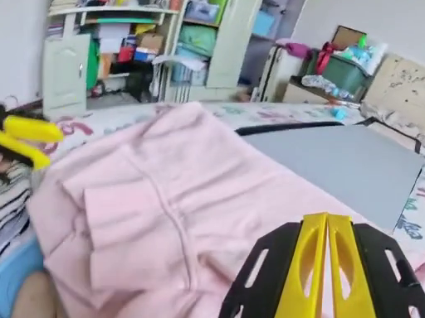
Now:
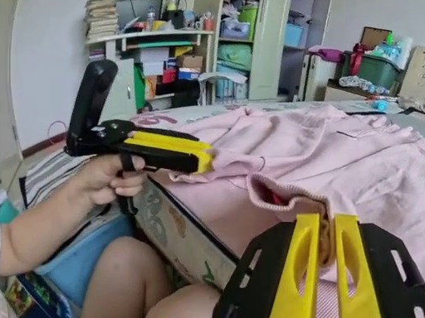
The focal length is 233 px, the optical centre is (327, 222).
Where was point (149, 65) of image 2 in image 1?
[107, 41]
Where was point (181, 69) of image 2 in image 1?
[138, 48]
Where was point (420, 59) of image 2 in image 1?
[390, 67]
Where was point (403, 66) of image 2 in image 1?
[371, 72]
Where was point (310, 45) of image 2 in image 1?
[279, 37]
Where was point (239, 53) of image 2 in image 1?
[202, 37]
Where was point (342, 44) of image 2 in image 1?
[312, 40]
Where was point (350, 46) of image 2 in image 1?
[320, 44]
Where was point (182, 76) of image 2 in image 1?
[138, 56]
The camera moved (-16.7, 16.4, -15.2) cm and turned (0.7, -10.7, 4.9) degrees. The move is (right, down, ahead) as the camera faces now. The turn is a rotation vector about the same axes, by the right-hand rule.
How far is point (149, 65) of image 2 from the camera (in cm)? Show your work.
In image 1: (107, 41)
Lens distortion: too large to triangulate
Depth ≈ 252.7 cm
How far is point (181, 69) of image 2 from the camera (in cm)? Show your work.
In image 1: (138, 48)
Lens distortion: too large to triangulate
Depth ≈ 280.7 cm
